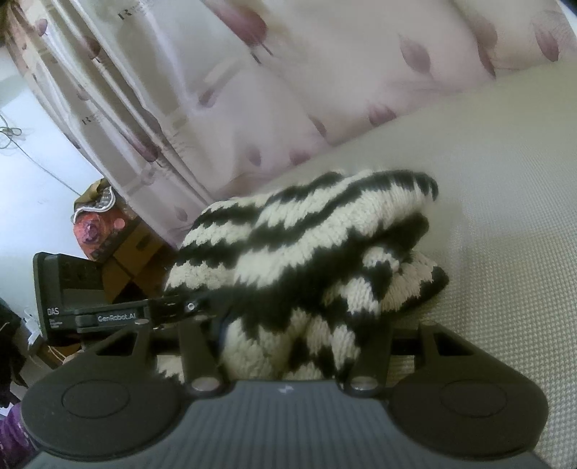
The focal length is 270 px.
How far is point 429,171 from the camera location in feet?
0.90

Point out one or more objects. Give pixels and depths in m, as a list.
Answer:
- patterned bag (105,231): 1.012 m
- mat (504,217): 0.161 m

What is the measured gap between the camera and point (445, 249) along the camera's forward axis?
0.605 feet

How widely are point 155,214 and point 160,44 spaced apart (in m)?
0.73

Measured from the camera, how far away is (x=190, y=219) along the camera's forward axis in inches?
41.48

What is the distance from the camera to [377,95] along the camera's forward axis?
46.9cm

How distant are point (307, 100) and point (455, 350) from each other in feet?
1.90

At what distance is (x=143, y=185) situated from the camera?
1.03 meters

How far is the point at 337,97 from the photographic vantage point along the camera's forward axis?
0.50 metres

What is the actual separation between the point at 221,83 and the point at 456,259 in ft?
2.21

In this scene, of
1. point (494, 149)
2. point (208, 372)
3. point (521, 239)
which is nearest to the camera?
point (208, 372)

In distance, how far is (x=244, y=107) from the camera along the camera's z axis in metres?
0.63

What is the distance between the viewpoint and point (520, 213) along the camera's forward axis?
15.1 cm

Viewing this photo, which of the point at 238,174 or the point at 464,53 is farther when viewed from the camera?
the point at 238,174

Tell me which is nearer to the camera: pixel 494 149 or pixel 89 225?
pixel 494 149

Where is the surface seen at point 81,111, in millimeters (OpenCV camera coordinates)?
(-955, -607, 838)

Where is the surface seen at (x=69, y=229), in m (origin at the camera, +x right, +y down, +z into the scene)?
(-1.200, -0.084, 1.092)

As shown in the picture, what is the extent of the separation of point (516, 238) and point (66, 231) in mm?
1665
